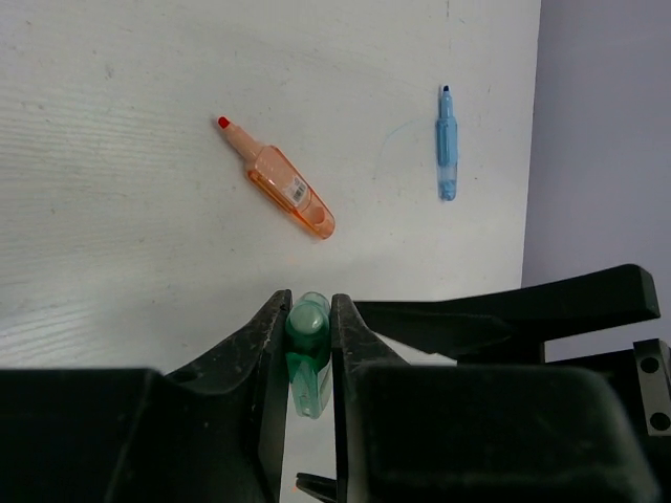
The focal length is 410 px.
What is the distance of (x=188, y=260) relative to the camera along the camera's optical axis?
239mm

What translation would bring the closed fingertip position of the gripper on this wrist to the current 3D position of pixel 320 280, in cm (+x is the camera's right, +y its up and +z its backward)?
(0.0, -0.3, -17.3)

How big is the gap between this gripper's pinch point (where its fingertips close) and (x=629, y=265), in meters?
0.12

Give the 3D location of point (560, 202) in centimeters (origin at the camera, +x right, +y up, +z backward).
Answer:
(37.7, 8.5, -66.1)

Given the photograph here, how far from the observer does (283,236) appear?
28.9cm

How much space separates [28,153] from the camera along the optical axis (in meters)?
0.18

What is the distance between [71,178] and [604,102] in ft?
2.29

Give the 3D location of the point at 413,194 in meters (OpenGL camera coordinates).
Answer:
(0.084, 0.060, -0.403)

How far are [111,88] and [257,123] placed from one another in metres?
0.09

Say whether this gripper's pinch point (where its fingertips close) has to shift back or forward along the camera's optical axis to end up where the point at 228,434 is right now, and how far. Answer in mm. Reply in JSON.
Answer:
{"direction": "back", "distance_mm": 95}

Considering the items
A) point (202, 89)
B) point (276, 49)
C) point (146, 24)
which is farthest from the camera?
point (276, 49)

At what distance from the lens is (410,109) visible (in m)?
0.38

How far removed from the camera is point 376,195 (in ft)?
1.18

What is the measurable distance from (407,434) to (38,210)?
0.21 m

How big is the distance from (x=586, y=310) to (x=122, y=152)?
22.2 centimetres

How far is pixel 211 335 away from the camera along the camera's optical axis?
257mm

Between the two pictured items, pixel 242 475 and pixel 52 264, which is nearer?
pixel 242 475

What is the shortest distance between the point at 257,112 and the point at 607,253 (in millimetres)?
607

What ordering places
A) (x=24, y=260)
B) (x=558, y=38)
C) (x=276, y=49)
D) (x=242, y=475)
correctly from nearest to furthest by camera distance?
(x=242, y=475), (x=24, y=260), (x=276, y=49), (x=558, y=38)

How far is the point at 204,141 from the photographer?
237mm

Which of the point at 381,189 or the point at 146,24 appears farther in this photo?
the point at 381,189

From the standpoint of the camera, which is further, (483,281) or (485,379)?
(483,281)

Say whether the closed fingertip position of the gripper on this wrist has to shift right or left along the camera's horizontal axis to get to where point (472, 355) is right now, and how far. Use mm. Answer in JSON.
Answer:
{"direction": "right", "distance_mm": 79}

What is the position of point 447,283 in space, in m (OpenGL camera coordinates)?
(0.138, -0.033, -0.476)

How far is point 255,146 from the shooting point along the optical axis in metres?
0.25

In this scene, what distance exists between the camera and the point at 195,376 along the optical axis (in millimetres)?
73

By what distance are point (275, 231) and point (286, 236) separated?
0.038ft
